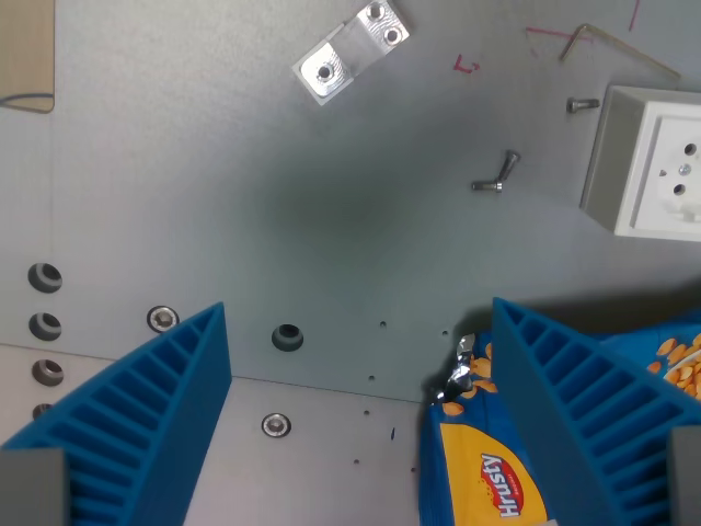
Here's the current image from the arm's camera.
Checking: how far is the Allen key near (620, 43) from my camera right now? No need to be exact.
11 inches.
Checking: how far is the shiny metal bracket near (351, 49) from my camera right now? No need to be exact.
11 inches.
Checking: how far is the white socket box near (652, 164) from my camera right now? No need to be exact.
11 inches.
Checking: how far is the grey metal table near (351, 219) from my camera right now? No need to be exact.
13 inches.
Checking: how far is pixel (490, 115) from my camera right now? No need to be exact.
12 inches.
Checking: how far is pixel (362, 378) from my camera right now? No need to be exact.
14 inches.
Okay, pixel (241, 350) versus pixel (55, 136): which one's closer to the camera?
Pixel (55, 136).
Please compute the straight-line distance between pixel (362, 378) and the shiny metal bracket near (351, 49). No need to be exact.
7 inches.
